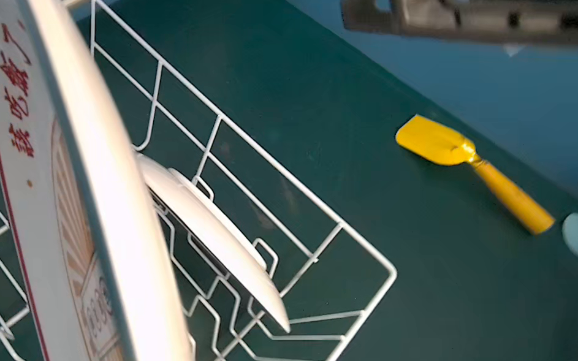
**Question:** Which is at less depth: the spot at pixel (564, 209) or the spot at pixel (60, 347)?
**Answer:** The spot at pixel (60, 347).

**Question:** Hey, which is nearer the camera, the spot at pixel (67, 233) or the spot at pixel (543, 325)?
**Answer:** The spot at pixel (67, 233).

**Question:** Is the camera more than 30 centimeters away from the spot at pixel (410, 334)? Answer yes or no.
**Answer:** Yes.

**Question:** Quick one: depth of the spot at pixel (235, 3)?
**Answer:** Approximately 65.3 centimeters.

